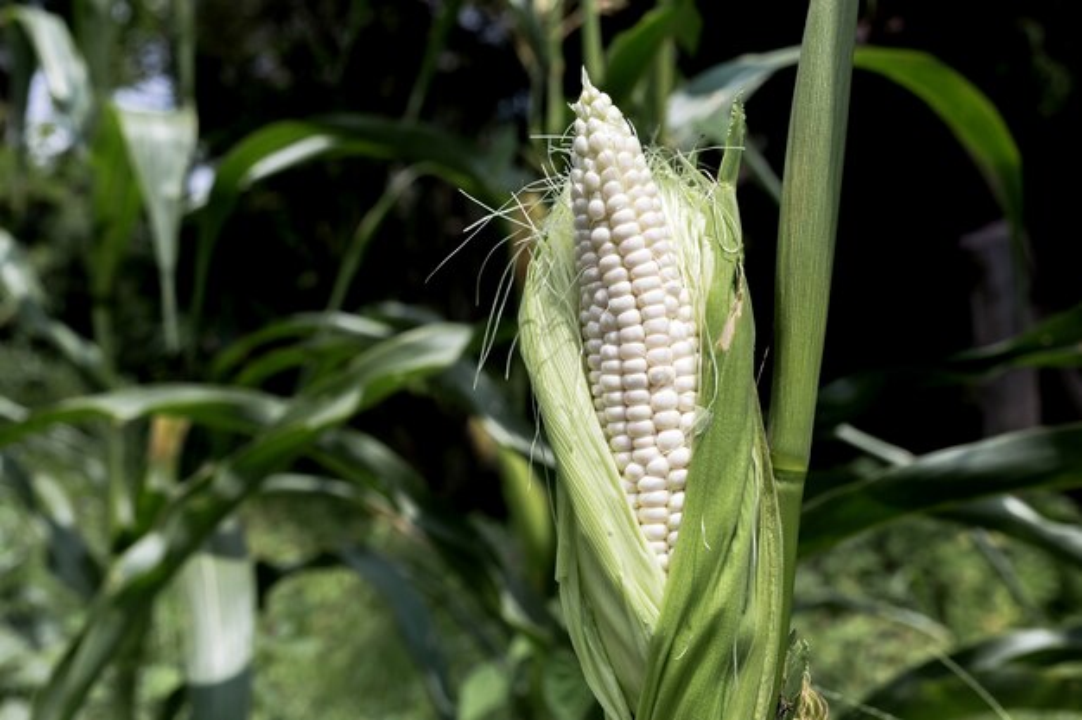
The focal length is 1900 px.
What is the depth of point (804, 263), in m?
0.997
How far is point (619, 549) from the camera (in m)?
1.021
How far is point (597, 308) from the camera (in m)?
1.025
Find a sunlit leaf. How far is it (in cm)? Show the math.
Pixel: (344, 142)
Endpoints: (213, 187), (503, 156)
Span in the image = √((503 − 213)² + (187 − 156)²) = 292 px
Physical span ≈ 24.0 cm
Distance from the camera = focal length × physical span ÷ span in the image = 1900 × 24.0 ÷ 292 = 156.2 cm
